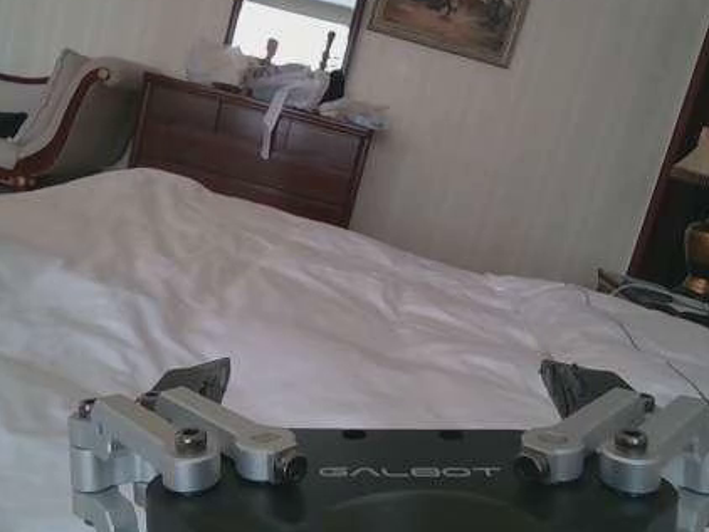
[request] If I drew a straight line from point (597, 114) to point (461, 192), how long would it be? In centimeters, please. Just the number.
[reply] 85.4
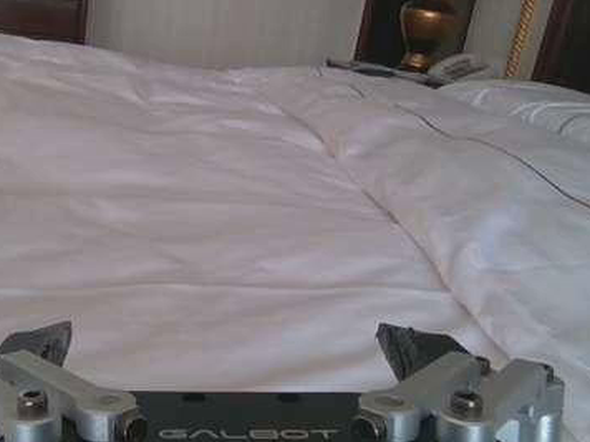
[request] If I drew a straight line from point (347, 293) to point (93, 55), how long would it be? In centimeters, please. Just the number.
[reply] 126.3
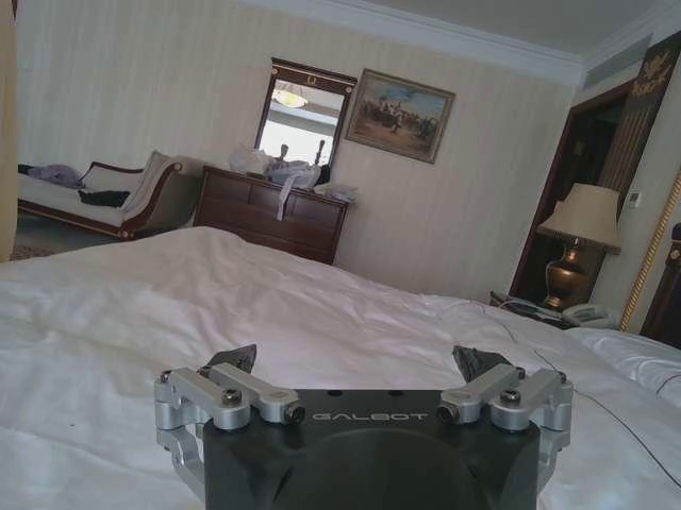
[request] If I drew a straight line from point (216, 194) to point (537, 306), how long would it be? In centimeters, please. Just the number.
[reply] 241.5
